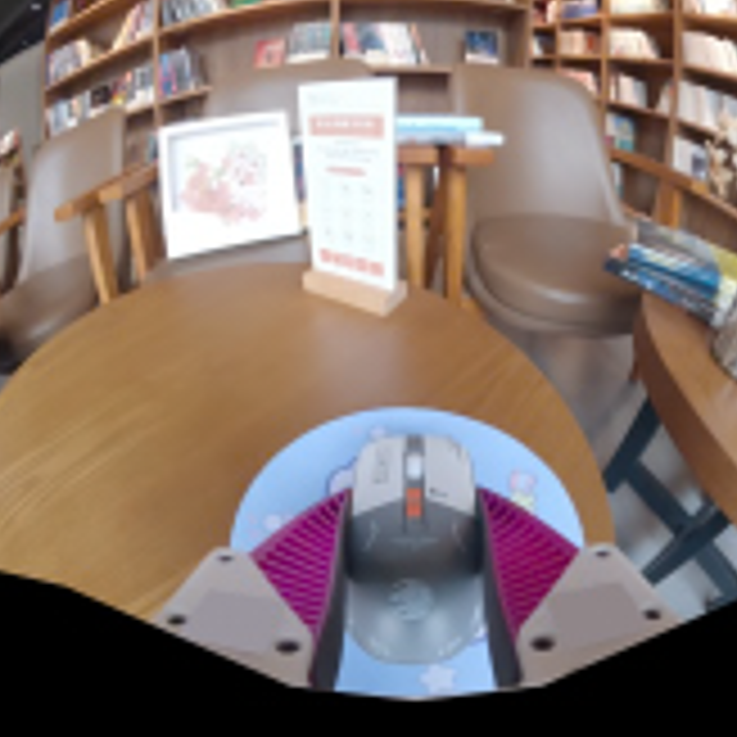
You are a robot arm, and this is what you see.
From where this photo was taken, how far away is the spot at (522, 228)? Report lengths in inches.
31.5

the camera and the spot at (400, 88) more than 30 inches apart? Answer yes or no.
Yes.

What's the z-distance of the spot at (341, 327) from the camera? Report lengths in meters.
0.363

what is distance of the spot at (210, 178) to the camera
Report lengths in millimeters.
701

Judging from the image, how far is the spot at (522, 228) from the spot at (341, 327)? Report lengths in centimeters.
63.4

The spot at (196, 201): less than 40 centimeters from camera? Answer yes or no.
No.

